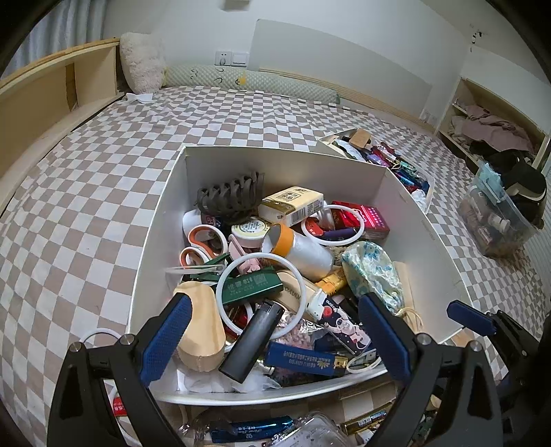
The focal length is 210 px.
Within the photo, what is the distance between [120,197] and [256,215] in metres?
0.25

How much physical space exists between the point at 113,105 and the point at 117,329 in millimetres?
827

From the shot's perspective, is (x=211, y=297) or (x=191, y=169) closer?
(x=211, y=297)

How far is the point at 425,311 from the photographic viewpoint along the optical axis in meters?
0.21

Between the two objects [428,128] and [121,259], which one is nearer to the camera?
[121,259]

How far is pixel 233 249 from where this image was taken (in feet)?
0.73

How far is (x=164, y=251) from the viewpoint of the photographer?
6.95 inches

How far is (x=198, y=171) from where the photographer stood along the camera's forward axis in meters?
0.26

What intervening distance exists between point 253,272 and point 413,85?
148.4 centimetres

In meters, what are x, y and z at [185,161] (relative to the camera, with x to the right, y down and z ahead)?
(-0.112, -0.094, 0.239)

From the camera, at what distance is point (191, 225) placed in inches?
9.63

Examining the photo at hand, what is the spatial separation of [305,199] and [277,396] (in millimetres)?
215

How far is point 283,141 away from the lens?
0.51 meters

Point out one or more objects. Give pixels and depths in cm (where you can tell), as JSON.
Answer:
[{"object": "big white box", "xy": [286, 169], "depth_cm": 27.8}, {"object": "black lighter", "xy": [251, 344], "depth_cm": 15.2}, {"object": "white ring", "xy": [303, 292]}, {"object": "blue lighter", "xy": [248, 432]}]

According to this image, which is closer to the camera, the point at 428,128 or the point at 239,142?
the point at 239,142

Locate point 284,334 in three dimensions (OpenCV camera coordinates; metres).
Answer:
(0.010, 0.086, 0.172)

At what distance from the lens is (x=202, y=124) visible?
1.667ft

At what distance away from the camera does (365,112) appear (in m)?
0.87
